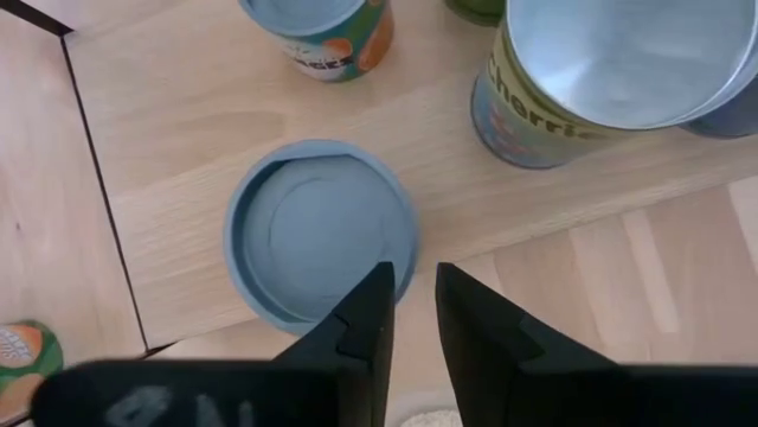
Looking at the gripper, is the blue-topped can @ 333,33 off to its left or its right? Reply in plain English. Relative to the end effector, the blue-topped can @ 333,33 falls on the left.
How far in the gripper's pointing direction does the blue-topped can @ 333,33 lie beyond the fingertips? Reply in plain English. The remaining forward travel before the fingers are even with the blue-topped can @ 333,33 is 8.1 centimetres.
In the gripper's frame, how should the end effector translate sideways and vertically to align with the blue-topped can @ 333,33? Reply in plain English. The in-plane displacement from the gripper axis to the blue-topped can @ 333,33 amounts to 2.9 centimetres left and 6.9 centimetres up.
